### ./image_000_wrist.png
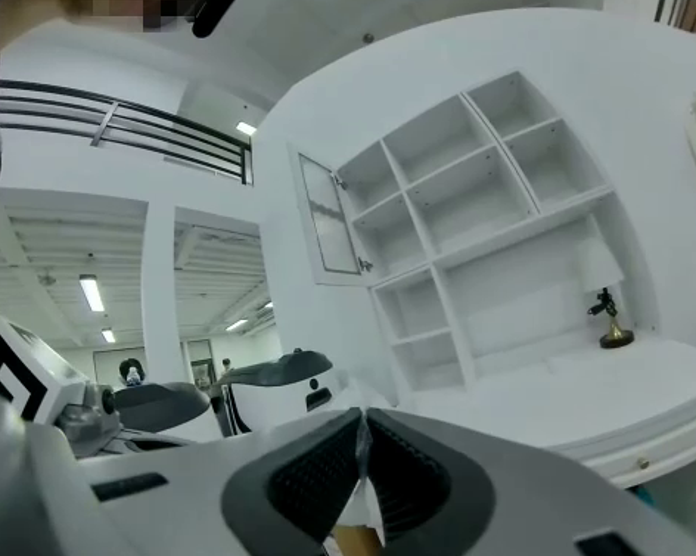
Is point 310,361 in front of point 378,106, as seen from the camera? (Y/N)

Y

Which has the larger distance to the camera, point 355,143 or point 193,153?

Point 193,153

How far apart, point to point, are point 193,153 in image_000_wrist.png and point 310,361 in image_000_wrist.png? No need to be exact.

9 ft

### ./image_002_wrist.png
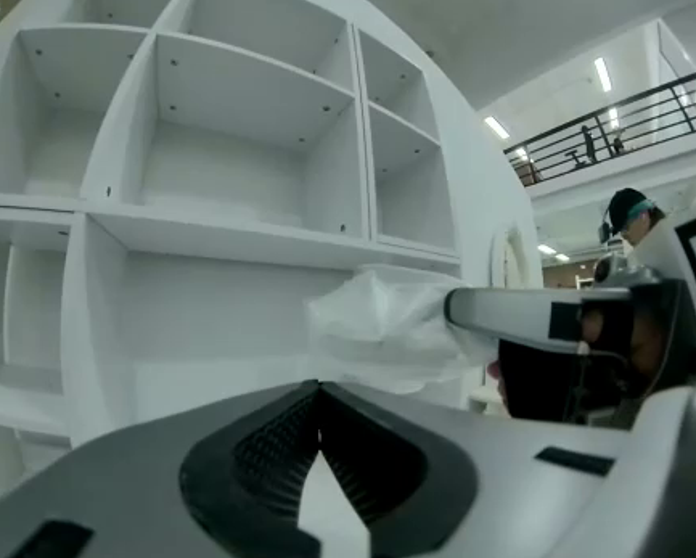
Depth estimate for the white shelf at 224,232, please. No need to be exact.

1 ft

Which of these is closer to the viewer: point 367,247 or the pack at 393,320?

The pack at 393,320

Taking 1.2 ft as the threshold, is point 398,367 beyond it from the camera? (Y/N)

N

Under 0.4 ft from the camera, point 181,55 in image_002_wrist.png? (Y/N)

N

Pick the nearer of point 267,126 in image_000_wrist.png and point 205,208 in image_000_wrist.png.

Point 205,208 in image_000_wrist.png

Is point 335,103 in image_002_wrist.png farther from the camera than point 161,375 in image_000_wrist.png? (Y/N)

N

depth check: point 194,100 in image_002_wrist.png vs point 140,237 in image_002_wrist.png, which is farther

Point 194,100 in image_002_wrist.png

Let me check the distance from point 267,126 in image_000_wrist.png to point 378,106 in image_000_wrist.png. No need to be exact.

6 ft

